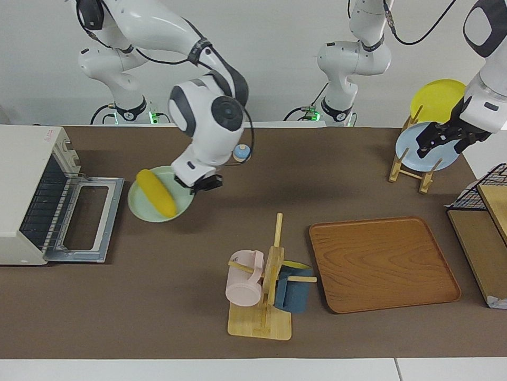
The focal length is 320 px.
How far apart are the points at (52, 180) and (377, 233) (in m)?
1.035
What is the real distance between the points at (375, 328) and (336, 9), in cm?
137.6
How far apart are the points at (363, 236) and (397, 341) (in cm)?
29.0
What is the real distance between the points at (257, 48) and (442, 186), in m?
1.074
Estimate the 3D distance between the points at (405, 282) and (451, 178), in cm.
46.1
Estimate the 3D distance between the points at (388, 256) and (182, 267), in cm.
59.6
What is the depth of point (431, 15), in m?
1.549
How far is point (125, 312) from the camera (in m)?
0.842
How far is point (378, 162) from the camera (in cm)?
114.9
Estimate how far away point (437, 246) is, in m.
0.963
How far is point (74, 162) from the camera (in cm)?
102.8
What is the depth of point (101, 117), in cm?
145.9
